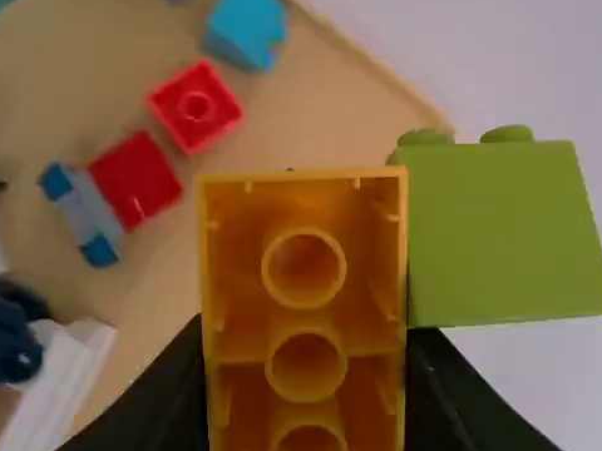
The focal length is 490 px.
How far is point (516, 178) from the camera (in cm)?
8.4
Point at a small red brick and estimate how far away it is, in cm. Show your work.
Pixel: (195, 105)
Endpoints: (173, 77), (217, 135)
Size in pixels = √((217 − 173)² + (135 − 77)²) = 73 px
Physical size ≈ 3.2 cm
Depth = focal length × physical size / size in pixels = 490 × 3.2 / 73 = 21.5 cm
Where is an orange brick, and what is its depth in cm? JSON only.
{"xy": [304, 292], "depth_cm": 7.8}
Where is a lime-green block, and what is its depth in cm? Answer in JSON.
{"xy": [508, 236], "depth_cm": 7.9}
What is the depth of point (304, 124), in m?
0.25
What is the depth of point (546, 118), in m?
0.29
